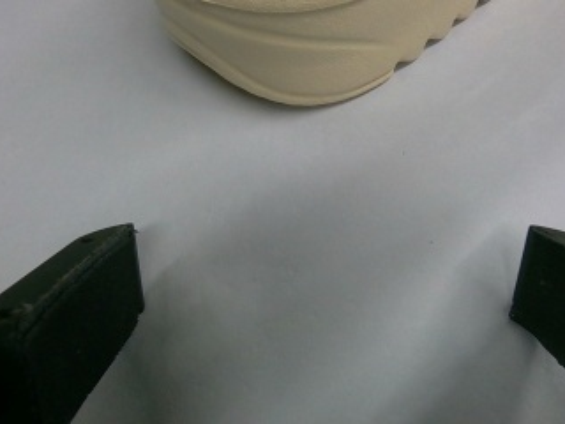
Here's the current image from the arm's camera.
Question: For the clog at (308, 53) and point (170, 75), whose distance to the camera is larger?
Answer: point (170, 75)

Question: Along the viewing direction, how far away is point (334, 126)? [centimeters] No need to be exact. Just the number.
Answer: 12

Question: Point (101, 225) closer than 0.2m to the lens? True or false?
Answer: true

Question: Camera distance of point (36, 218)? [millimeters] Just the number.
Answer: 113

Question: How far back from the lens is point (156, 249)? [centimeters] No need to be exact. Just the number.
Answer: 10

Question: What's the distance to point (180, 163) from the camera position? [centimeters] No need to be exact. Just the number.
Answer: 12

